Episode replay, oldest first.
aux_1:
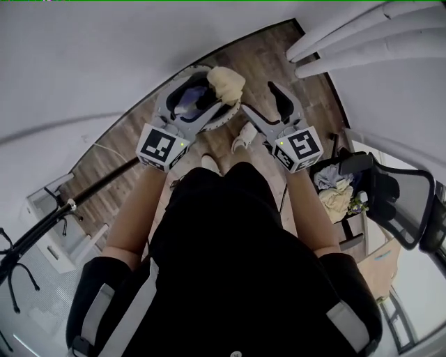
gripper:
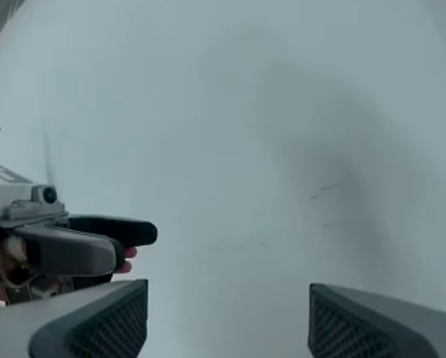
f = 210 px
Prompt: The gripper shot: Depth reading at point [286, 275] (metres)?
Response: Approximately 0.532 m.

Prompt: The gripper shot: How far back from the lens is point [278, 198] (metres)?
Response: Its depth is about 0.537 m.

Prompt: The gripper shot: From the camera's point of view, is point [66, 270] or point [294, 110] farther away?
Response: point [294, 110]

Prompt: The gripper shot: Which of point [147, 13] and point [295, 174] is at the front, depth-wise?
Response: Point [295, 174] is the nearer one.

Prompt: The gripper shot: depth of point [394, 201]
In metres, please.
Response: Estimated at 0.456 m.

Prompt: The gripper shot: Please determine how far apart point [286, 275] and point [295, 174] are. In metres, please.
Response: Best guess: 0.271 m.

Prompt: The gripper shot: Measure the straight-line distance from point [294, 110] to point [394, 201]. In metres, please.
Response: Estimated: 0.348 m.

